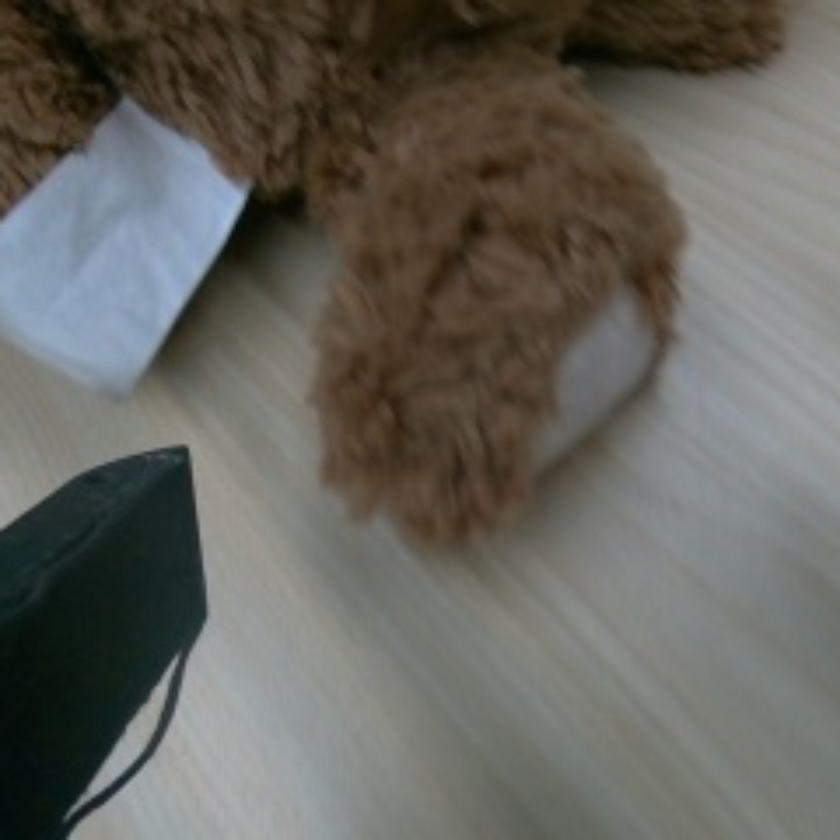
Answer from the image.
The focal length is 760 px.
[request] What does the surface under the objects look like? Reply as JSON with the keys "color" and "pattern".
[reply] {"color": "pale beige-grey", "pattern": "wood grain"}
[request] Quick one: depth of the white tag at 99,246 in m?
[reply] 0.16 metres
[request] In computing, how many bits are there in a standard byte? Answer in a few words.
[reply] Eight bits
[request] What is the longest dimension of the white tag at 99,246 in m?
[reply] 0.06 metres
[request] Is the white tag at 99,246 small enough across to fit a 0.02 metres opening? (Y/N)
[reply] N
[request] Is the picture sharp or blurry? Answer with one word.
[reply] Blurry
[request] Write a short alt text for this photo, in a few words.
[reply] Brown plush toy with a white tag
